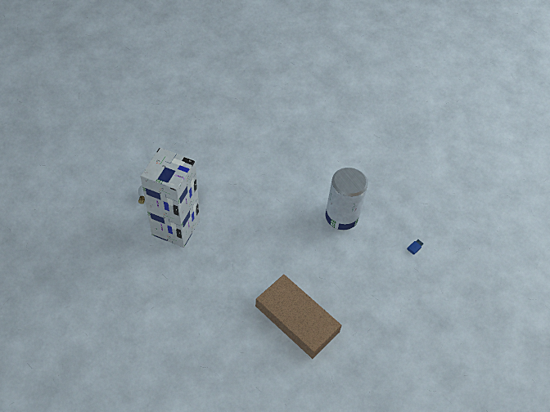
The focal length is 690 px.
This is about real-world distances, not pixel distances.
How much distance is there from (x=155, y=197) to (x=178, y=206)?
44 mm

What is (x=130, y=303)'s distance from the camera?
1.23 meters

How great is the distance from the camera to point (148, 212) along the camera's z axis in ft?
4.09

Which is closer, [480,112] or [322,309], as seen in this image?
[322,309]

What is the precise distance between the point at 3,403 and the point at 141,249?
1.153 ft

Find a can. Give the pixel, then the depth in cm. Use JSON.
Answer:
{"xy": [346, 198], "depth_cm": 124.5}

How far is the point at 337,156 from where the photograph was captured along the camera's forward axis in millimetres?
1441

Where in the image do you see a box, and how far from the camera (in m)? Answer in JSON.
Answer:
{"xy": [298, 315], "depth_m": 1.196}

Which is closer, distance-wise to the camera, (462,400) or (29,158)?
(462,400)

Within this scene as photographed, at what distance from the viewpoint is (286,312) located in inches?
47.19

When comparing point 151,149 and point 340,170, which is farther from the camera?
point 151,149

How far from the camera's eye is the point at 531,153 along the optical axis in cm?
147.0

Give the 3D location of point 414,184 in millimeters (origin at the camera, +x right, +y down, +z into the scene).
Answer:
(286, -44, 1409)

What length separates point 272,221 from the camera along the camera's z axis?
4.405 feet

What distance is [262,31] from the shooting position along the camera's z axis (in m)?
1.65

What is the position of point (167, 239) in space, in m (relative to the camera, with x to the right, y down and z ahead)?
(-0.204, 0.064, 1.301)

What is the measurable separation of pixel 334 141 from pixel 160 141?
36.8 centimetres

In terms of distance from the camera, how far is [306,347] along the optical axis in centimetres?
117.4

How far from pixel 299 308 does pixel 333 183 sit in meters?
0.23
